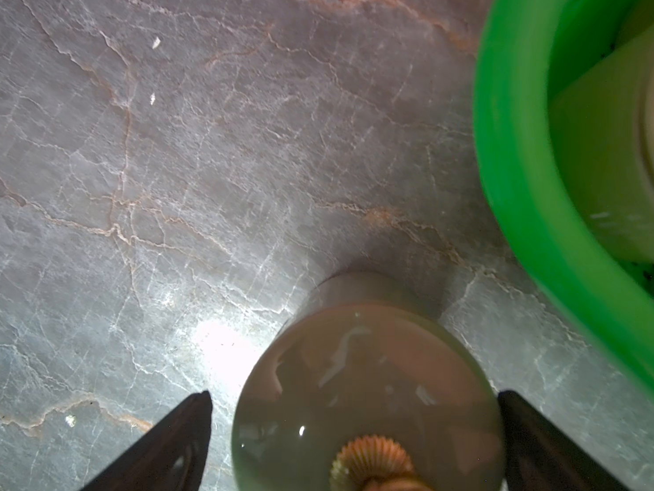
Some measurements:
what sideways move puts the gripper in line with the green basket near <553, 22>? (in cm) Right: 5 cm
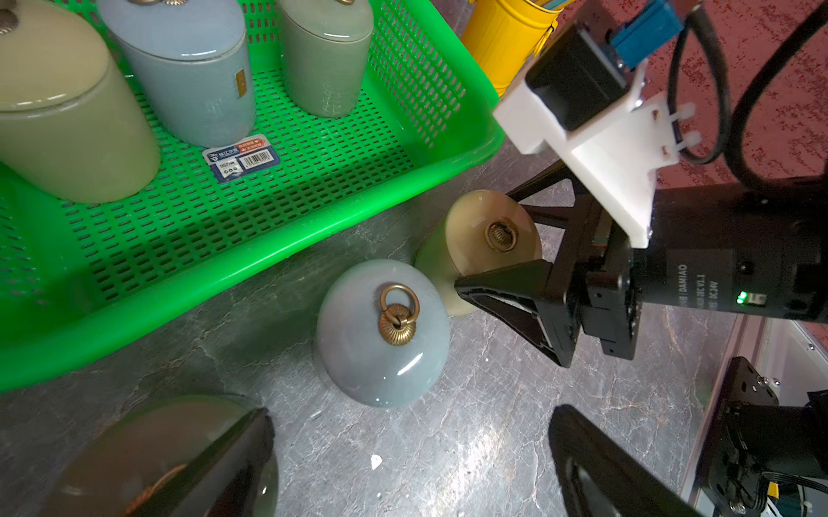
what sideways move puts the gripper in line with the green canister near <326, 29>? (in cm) Left: 7 cm
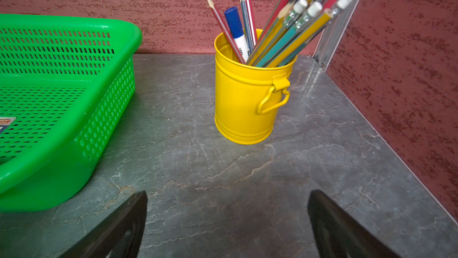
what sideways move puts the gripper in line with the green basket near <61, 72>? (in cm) Left: 29 cm
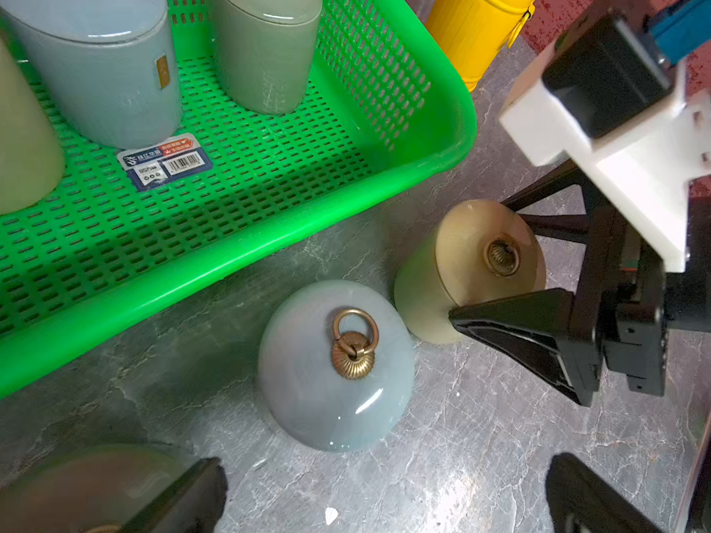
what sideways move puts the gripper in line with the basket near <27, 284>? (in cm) Left: 21 cm
